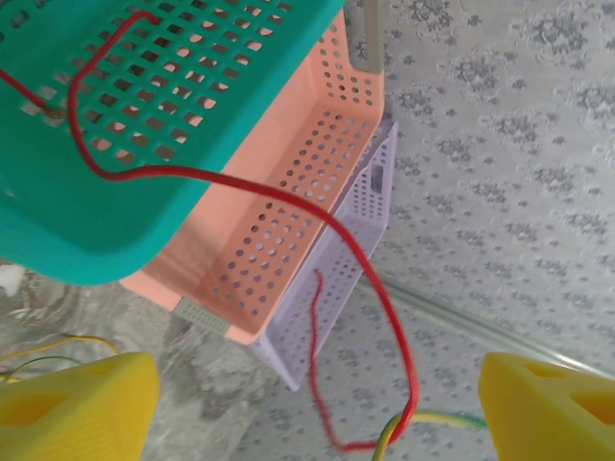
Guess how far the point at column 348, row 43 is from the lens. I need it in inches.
Approx. 14.2 inches
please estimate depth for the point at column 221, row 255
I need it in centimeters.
Approx. 38.4 centimeters
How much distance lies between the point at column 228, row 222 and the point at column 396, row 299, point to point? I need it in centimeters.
Approx. 58.9 centimeters
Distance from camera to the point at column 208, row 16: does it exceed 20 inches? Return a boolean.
False
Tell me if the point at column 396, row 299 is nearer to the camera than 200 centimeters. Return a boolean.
True
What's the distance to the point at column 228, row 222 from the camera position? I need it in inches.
Approx. 15.0 inches
